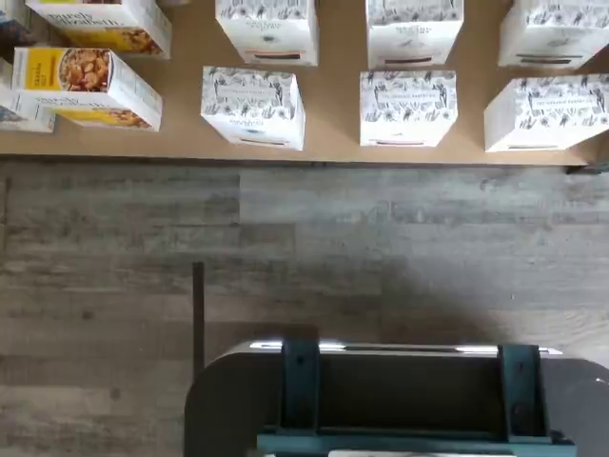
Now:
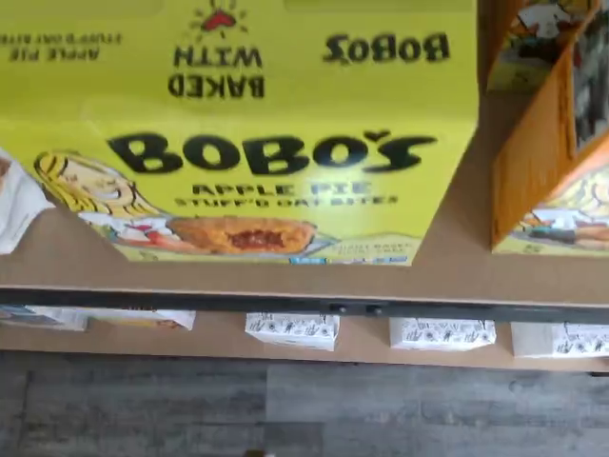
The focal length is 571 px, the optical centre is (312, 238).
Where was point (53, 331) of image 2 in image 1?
[22, 134]
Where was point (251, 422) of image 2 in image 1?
[226, 223]
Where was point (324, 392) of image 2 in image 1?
[296, 195]
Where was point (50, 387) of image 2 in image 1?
[29, 192]
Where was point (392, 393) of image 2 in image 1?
[363, 195]
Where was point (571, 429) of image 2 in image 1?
[541, 225]
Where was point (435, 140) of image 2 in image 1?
out of view
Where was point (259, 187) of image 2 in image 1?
out of view
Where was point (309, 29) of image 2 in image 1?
out of view
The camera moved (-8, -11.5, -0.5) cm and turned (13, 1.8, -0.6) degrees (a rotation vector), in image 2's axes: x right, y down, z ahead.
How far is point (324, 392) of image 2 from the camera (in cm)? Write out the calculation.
Same point in image 1: (296, 195)
Lens distortion: small
Without the rotation = (296, 195) rotated by (-13, -1.8, 0.6) degrees = (278, 325)
Shift in y = 325 - 392 = -67 px
Pixels from centre = 325 - 238 = 87 px
Depth = (focal length × move down - pixels from centre × move ahead) / shift = (571 × (-11.5) - 87 × (-0.5)) / (-67) = (-6566.5 - (-43.5)) / (-67) = -6523 / (-67) = 97.4 cm
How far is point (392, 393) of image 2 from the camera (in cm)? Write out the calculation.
Same point in image 1: (363, 195)
Lens distortion: small
Without the rotation = (363, 195) rotated by (-13, -1.8, 0.6) degrees = (345, 326)
Shift in y = 326 - 393 = -67 px
Pixels from centre = 326 - 238 = 88 px
Depth = (focal length × move down - pixels from centre × move ahead) / shift = (571 × (-11.5) - 88 × (-0.5)) / (-67) = (-6566.5 - (-44)) / (-67) = -6522.5 / (-67) = 97.4 cm
